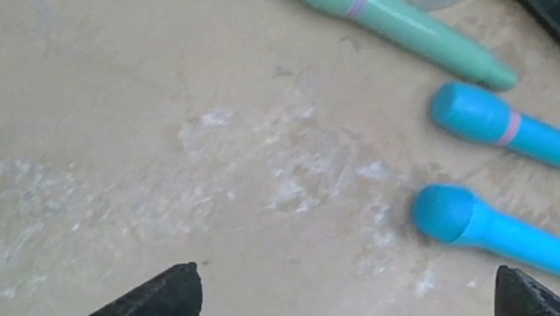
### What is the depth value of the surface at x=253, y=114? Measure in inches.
~19.1 inches.

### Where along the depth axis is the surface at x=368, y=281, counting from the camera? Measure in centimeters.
~48.6 centimeters.

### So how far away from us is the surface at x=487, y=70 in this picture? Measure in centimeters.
~53.8 centimeters.

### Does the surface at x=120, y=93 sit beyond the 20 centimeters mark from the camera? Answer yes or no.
Yes.

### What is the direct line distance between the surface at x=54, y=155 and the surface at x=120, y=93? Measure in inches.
~2.4 inches.

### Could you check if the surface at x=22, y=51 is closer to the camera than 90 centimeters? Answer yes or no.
Yes.

